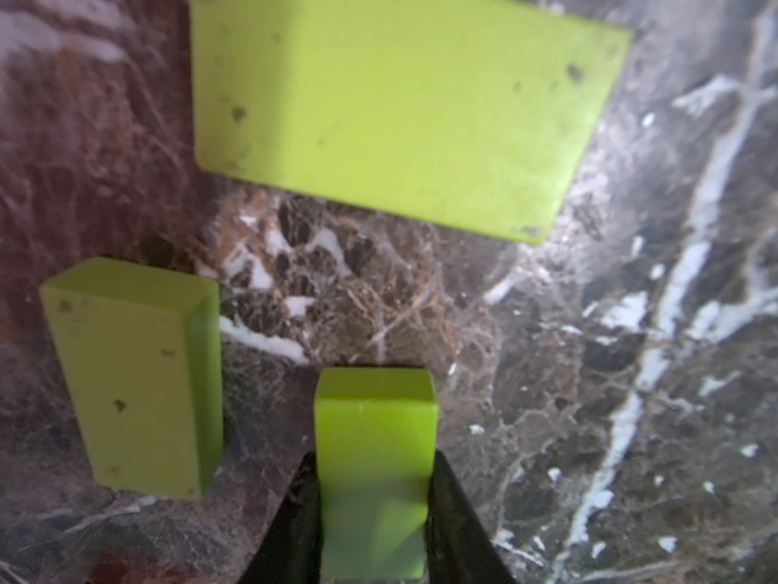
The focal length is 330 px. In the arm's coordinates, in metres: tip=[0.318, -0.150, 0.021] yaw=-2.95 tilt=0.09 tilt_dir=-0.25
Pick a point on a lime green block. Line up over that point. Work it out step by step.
Lime green block: at (375, 455)
Going straight down, the gripper lands at: (376, 468)
Error right in the image ≈ 0.001 m
Error up in the image ≈ 0.018 m
Image right, in the arm's axes = (cos(yaw), sin(yaw)) = (cos(-2.95), sin(-2.95)) = (-0.982, -0.190)
Image up, in the arm's axes = (-sin(yaw), cos(yaw)) = (0.190, -0.982)
Move = error right * image right + error up * image up = 0.001 * (-0.982, -0.190) + 0.018 * (0.190, -0.982) = (0.002, -0.018) m
New position = tip + move = (0.318, -0.150) + (0.002, -0.018) = (0.320, -0.168) m
Distance to move = sqrt(0.002^2 + (-0.018)^2) = 0.018 m
Lined up before moving (within 0.02 m)? 0.018 < 0.02, so yes
